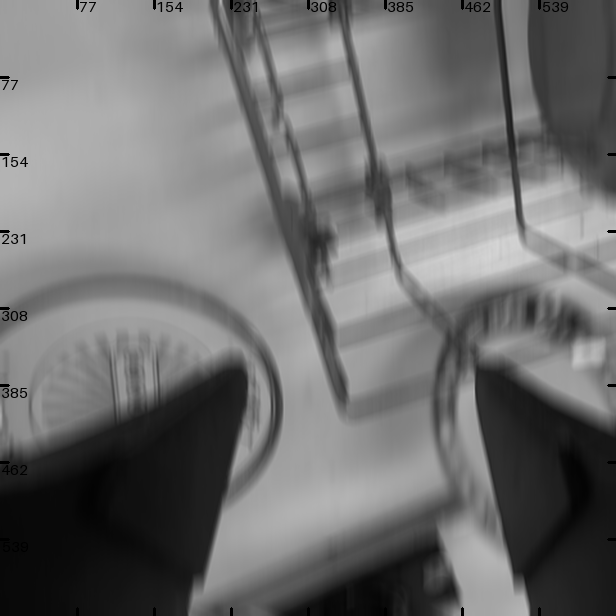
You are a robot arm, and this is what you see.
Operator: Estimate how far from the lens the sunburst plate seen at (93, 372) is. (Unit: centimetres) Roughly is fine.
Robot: 32 cm.
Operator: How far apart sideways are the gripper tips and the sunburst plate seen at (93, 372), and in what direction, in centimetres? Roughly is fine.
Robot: Left by 18 cm.
